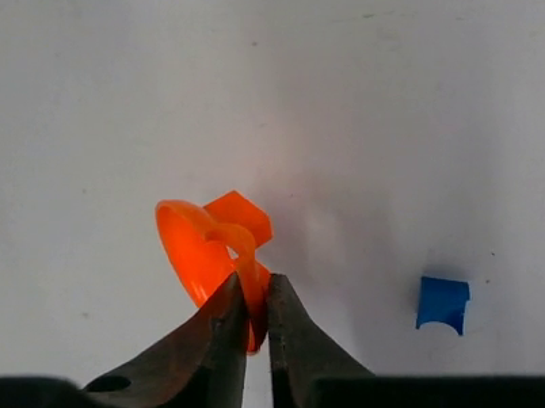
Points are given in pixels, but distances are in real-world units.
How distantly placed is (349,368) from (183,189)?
0.410 feet

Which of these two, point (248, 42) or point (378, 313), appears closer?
point (248, 42)

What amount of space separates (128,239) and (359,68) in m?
0.111

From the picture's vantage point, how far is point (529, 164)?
0.159 m

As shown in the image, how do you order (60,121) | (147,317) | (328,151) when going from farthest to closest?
(147,317)
(60,121)
(328,151)

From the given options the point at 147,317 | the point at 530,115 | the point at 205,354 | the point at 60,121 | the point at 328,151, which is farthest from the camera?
the point at 147,317

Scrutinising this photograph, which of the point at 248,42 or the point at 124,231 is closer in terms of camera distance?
the point at 248,42

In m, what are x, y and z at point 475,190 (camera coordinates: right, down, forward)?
(0.063, -0.004, 0.166)

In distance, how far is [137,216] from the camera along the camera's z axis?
0.669 feet

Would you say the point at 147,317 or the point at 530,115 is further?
the point at 147,317

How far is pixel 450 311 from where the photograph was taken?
0.178m

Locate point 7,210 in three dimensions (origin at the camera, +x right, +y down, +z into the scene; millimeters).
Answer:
(-110, 3, 221)

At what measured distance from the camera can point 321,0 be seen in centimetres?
15.7

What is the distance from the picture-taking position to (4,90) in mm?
198

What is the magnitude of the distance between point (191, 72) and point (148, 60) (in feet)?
0.052

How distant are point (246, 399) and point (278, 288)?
8.9 cm

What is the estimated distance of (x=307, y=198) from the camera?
0.598 ft

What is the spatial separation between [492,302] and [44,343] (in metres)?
0.196

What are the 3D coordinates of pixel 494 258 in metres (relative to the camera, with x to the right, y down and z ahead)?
(0.073, 0.018, 0.173)

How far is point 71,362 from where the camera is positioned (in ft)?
0.809

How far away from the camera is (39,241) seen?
22.3 centimetres

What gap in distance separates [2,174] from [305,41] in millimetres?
135

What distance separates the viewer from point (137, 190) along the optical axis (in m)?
0.200
